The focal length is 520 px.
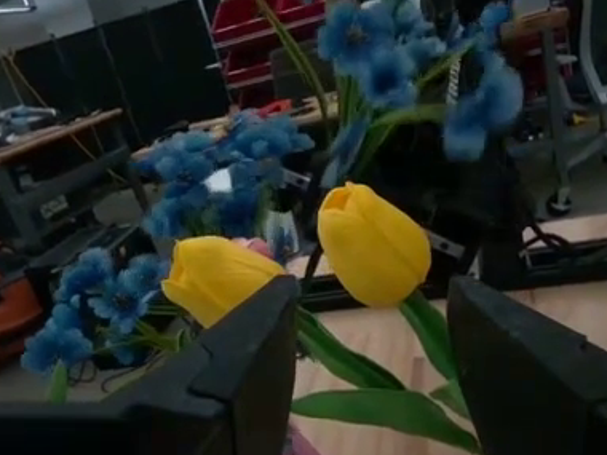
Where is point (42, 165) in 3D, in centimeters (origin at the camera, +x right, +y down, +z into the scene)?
(-181.6, -43.8, 369.3)

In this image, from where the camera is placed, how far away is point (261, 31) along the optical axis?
3676 mm

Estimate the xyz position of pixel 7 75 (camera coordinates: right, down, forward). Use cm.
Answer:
(-268.2, -138.1, 478.6)

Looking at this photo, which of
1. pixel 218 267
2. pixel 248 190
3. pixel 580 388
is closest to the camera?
pixel 580 388

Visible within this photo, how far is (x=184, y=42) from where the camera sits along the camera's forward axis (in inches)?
169.22

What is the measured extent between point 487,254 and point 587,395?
0.625 meters

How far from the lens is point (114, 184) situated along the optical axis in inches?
169.66

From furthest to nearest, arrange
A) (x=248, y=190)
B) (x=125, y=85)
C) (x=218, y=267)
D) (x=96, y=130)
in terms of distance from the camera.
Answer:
(x=125, y=85) > (x=96, y=130) > (x=248, y=190) > (x=218, y=267)

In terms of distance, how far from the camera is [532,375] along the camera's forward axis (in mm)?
70

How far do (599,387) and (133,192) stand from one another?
4.640 m

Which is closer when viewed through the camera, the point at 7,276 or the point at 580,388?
the point at 580,388

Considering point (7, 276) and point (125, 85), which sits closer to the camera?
point (7, 276)

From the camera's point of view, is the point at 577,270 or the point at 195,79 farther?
the point at 195,79

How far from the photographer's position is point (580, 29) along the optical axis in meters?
2.548

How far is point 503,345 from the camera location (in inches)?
3.10

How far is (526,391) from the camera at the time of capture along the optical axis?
0.236ft

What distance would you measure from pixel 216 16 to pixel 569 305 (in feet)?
12.220

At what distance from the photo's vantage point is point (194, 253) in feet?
0.585

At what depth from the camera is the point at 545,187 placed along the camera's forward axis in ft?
9.094

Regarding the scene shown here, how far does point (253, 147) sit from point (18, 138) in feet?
12.790

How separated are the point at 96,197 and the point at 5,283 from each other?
5.158ft

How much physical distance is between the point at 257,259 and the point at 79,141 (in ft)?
13.491

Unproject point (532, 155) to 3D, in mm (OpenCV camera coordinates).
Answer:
(1411, -442, 3082)
